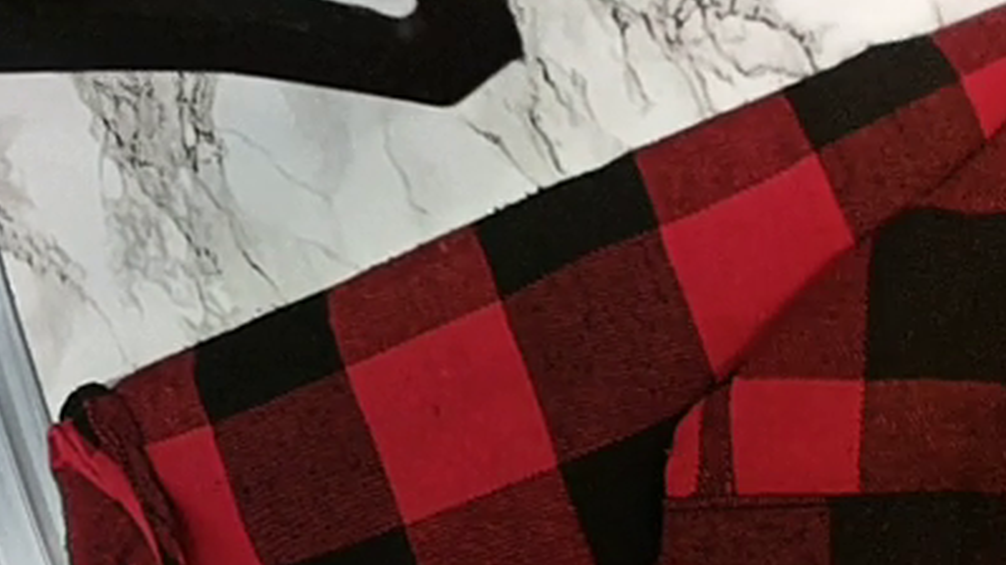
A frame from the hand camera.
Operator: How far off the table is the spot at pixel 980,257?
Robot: 3.4 centimeters
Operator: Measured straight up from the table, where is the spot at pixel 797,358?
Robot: 2.5 centimeters
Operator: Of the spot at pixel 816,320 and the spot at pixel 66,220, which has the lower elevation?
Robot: The spot at pixel 66,220
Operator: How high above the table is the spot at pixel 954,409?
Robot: 3.3 centimeters
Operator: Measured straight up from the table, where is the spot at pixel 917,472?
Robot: 2.9 centimeters
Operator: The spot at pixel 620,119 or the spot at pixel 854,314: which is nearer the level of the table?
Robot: The spot at pixel 620,119
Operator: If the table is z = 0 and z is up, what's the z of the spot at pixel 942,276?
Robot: 3.2 centimeters
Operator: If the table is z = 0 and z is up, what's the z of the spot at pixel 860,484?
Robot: 2.6 centimeters
